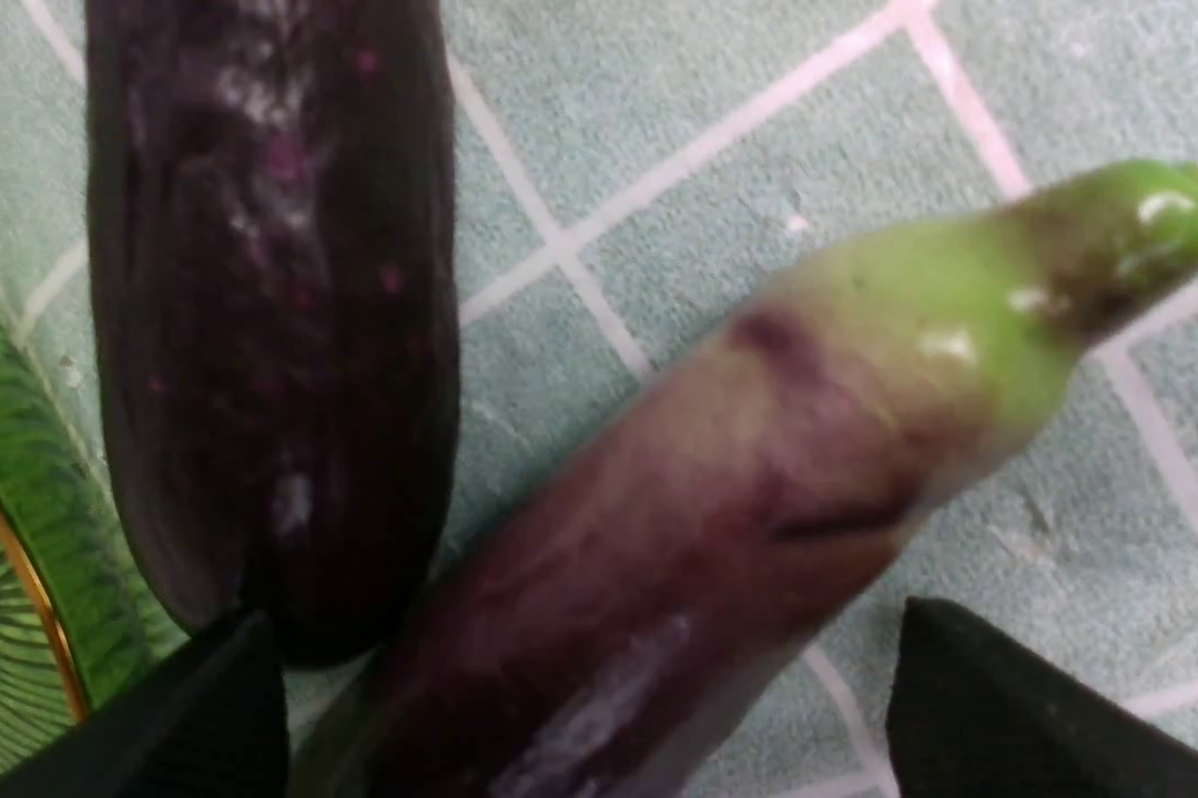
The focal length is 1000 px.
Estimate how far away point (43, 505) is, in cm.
14.0
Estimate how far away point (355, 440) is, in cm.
11.2
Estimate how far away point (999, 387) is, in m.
0.092
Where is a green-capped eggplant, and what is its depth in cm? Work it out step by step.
Position in the image: (586, 657)
Opposite edges: (649, 387), (857, 594)
Size in pixels = √((857 − 649)² + (594 − 387)²) = 293 px
Real size ≈ 3.0 cm
Depth = focal length × real size ÷ size in pixels = 1000 × 3.0 ÷ 293 = 10.2 cm
